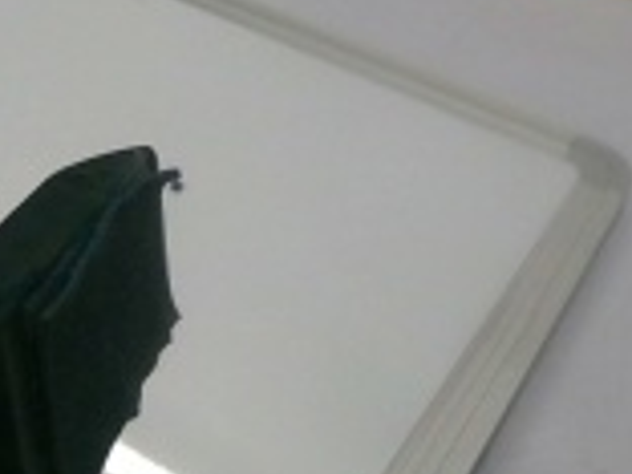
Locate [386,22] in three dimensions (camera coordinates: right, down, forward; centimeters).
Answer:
(3.1, -9.3, 37.5)

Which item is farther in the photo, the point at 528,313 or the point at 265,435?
the point at 528,313

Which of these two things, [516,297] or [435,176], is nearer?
[516,297]

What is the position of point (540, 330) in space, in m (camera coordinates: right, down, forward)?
(0.065, 0.027, 0.251)

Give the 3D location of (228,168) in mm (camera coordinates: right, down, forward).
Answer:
(-27, -22, 285)

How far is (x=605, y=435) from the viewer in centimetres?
23.2

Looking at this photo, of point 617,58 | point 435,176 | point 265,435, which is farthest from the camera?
point 617,58

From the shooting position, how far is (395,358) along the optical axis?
238 mm

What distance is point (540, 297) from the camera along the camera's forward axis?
0.860 ft

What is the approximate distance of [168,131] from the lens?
0.293 m

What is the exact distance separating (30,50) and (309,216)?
12.2 cm

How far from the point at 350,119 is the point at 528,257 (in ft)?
0.274

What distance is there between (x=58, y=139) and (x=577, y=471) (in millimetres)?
182

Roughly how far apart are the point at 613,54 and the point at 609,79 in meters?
0.024

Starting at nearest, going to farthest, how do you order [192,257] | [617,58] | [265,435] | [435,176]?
1. [265,435]
2. [192,257]
3. [435,176]
4. [617,58]

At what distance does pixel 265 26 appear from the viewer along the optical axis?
0.350 meters

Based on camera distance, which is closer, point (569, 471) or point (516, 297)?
point (569, 471)

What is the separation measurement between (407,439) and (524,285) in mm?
70

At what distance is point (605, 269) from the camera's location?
0.920 ft

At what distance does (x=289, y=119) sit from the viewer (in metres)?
0.308

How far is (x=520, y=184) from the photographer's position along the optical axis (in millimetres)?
301

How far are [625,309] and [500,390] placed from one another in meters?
0.062

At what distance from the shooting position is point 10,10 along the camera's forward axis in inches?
13.04
